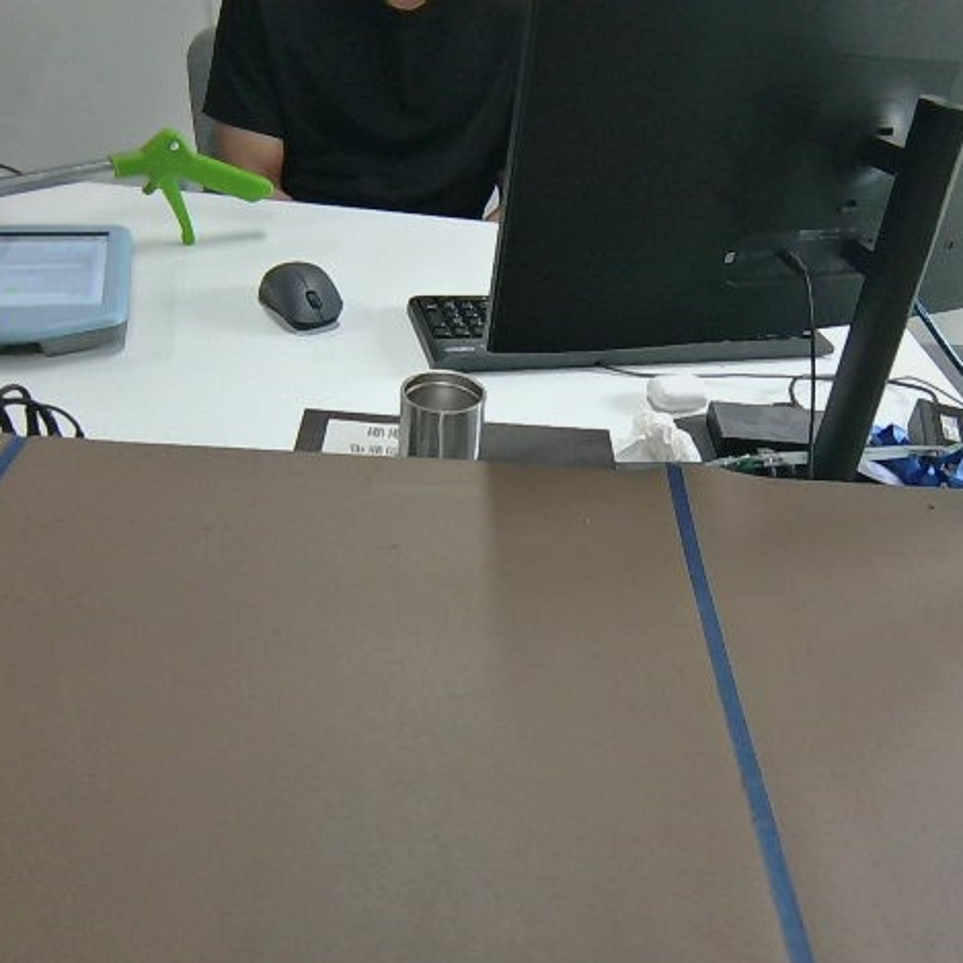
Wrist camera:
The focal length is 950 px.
The arm sets a ruler down so it separates the mouse from the black monitor. Which side of the ruler is the black monitor on in the image, left or right? Return JSON. Answer: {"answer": "right"}
If you scatter-plot the objects' pixel coordinates on matplotlib's default y-up axes without inverting them, which of the black monitor or the mouse is plotted higher? Return JSON. Answer: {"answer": "the mouse"}
Looking at a see-through print of this image from behind, is the mouse to the left or right of the black monitor? Return JSON. Answer: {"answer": "right"}
